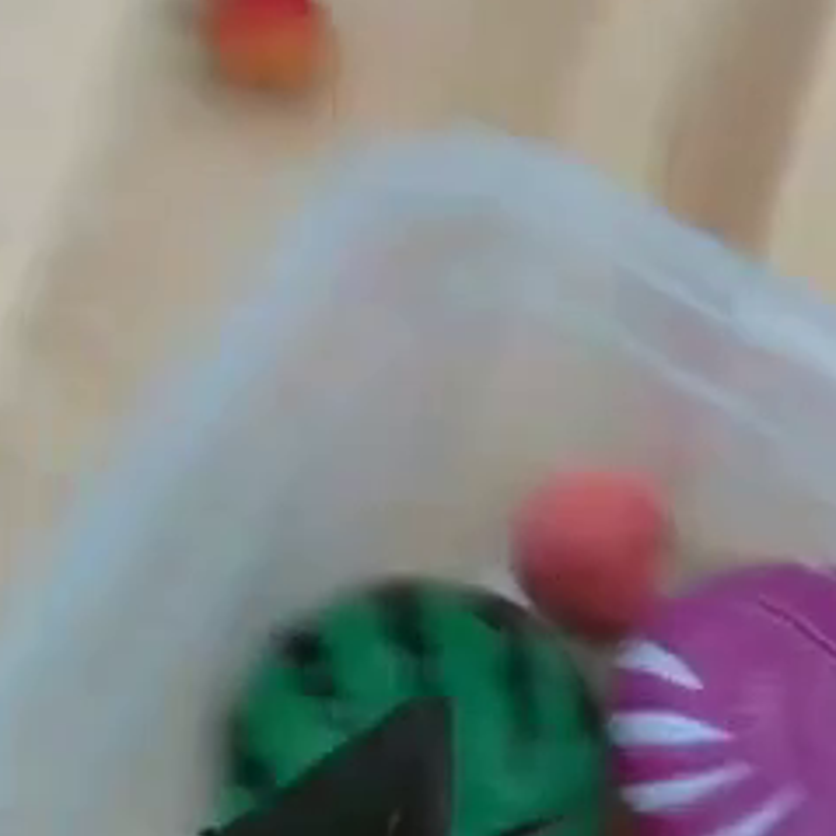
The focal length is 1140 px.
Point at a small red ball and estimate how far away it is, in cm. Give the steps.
Pixel: (585, 543)
Opposite edges: (511, 528), (663, 571)
Apparent size = sqrt((663 - 511)^2 + (571 - 528)^2) = 158 px
Actual size: about 2.6 cm
Distance = focal length * actual size / apparent size = 1140 * 2.6 / 158 = 18.8 cm
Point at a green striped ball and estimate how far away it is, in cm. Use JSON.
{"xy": [519, 746], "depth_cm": 14.9}
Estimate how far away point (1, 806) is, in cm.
20.7
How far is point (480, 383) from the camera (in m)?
0.212
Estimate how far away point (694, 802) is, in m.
0.151
